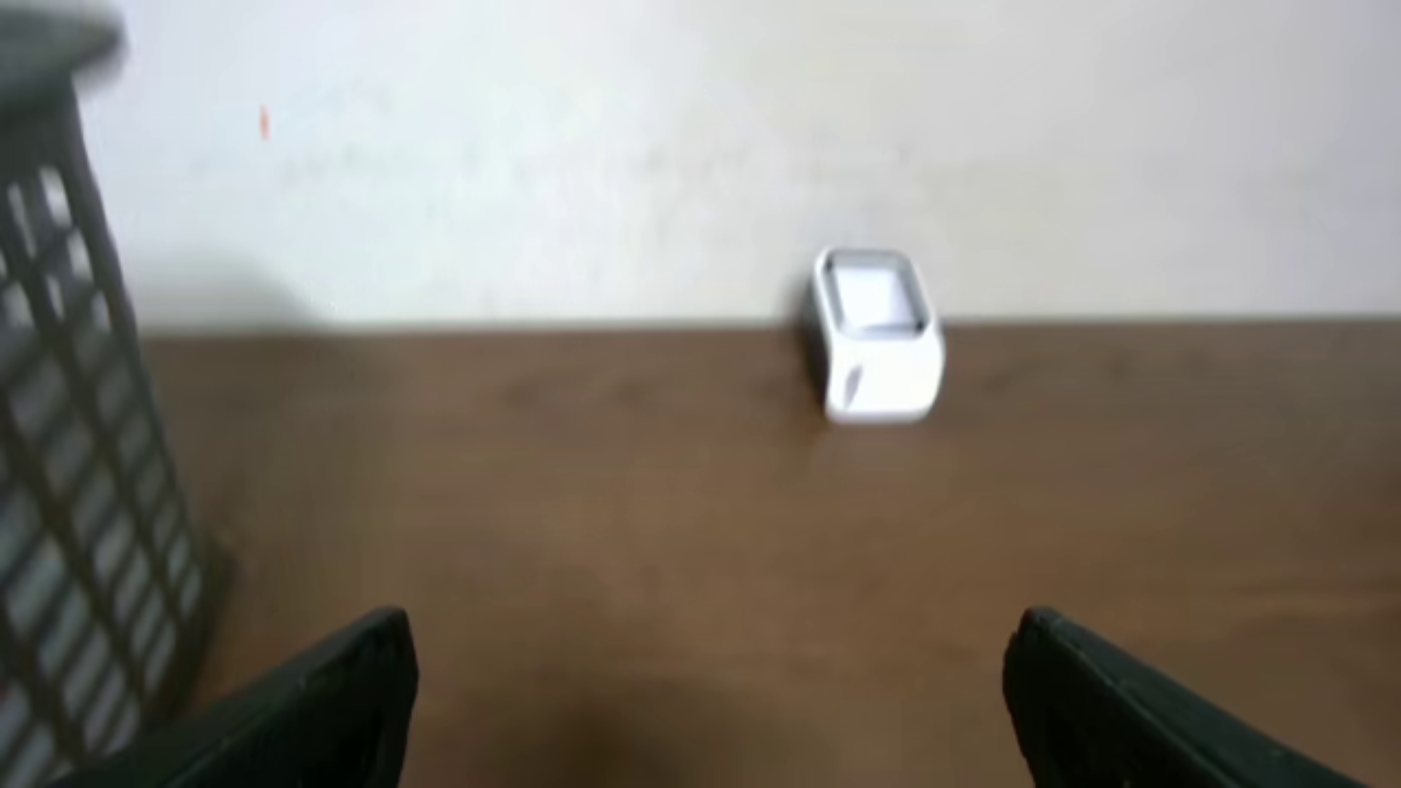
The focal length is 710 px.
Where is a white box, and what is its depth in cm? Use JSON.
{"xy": [867, 314], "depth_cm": 53.7}
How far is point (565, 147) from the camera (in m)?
0.532
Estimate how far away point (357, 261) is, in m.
0.560
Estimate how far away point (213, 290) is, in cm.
55.5
